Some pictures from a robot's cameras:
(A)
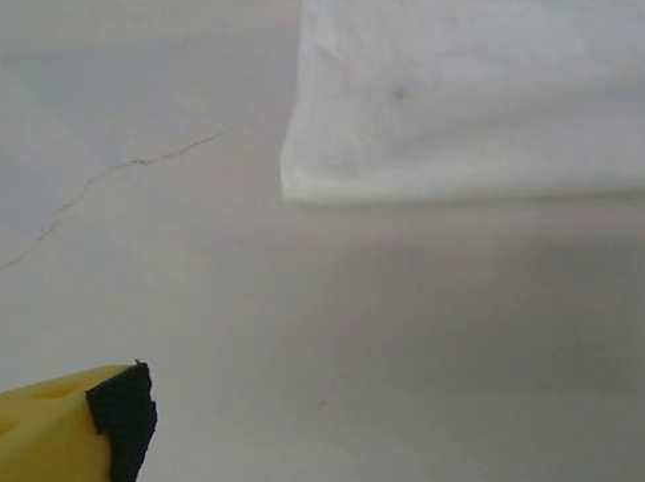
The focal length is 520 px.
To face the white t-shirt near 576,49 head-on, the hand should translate 84 mm right and 27 mm up.
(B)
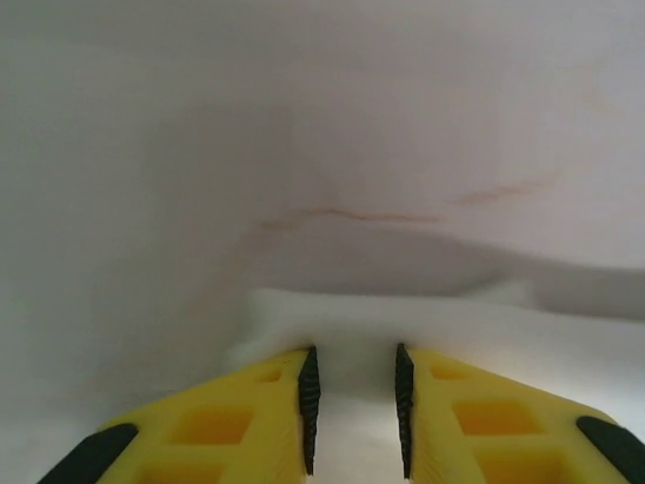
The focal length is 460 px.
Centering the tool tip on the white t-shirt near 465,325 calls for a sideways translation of 27 mm right.
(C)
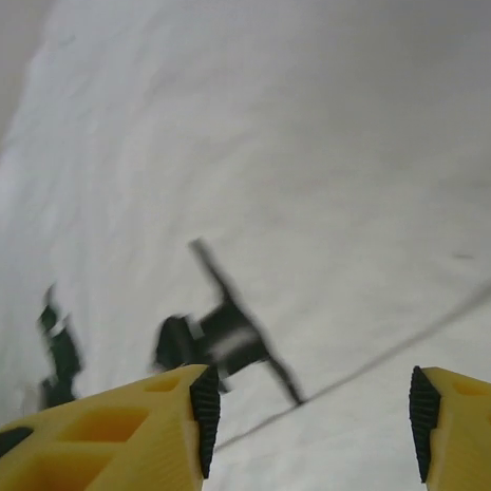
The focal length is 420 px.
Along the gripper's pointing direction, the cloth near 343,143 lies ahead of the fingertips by 111 mm.
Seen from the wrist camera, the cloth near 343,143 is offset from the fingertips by 12 mm right.
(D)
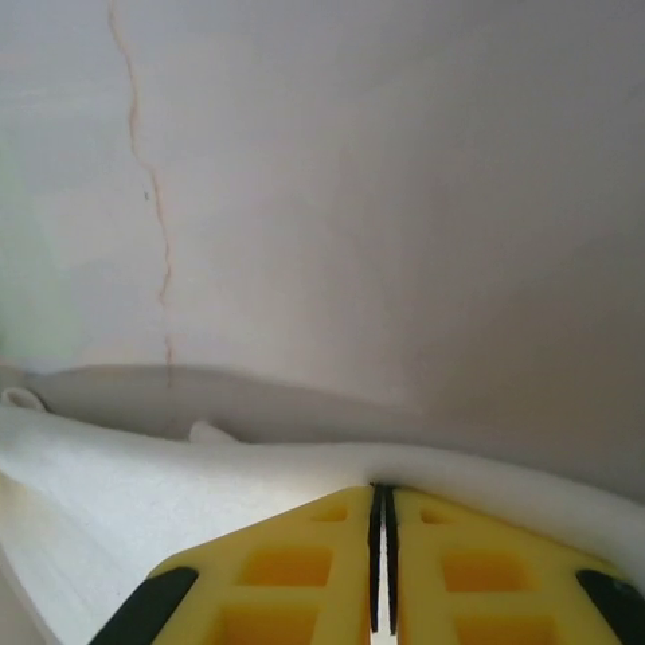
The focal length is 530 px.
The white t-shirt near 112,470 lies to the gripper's left.
